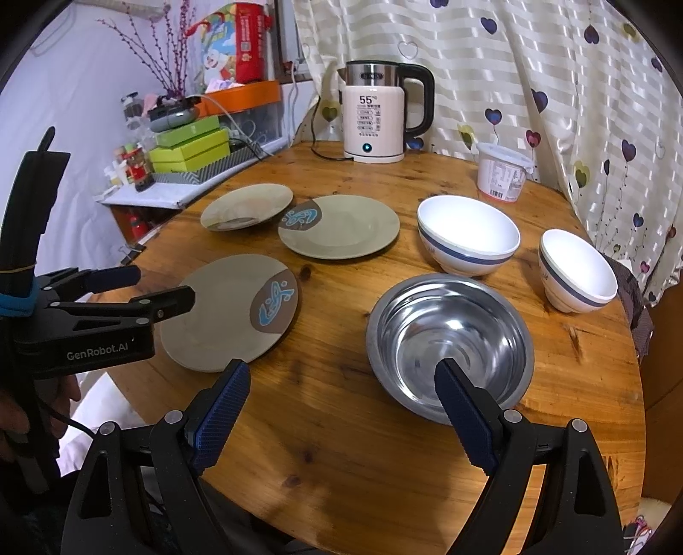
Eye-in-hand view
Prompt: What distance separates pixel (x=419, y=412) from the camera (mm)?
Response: I'd estimate 135mm.

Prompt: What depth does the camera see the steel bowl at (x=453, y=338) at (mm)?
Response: It's about 210mm away.

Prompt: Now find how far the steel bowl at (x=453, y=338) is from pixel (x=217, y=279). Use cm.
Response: 25.2cm or so.

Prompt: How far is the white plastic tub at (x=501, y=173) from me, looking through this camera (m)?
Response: I'd estimate 0.364m.

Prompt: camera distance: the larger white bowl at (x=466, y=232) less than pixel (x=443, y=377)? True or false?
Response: false

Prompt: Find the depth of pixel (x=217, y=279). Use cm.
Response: Somewhere near 27.6cm.

